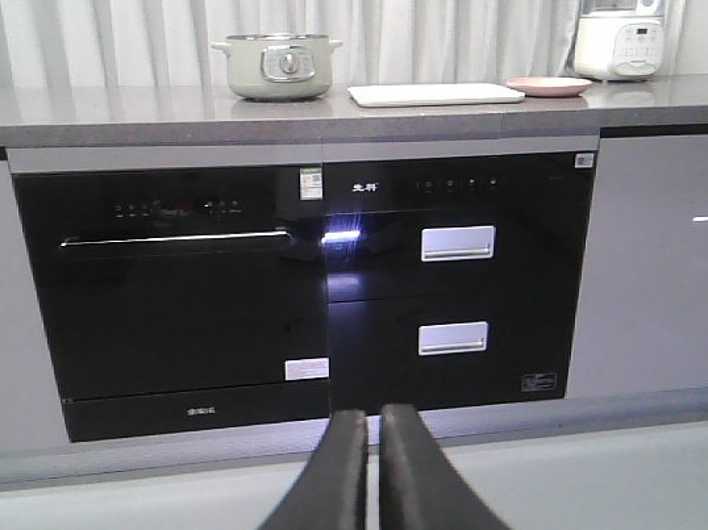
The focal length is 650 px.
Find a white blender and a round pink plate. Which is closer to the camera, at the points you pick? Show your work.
White blender: pixel (621, 32), depth: about 170.2 cm
Round pink plate: pixel (536, 86), depth: about 151.2 cm
Comparison: 151.2 < 170.2
Closer: round pink plate
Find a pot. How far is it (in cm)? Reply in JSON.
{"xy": [282, 66], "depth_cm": 141.6}
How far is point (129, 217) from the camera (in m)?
1.291
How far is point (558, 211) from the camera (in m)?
1.433
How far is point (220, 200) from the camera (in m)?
1.308
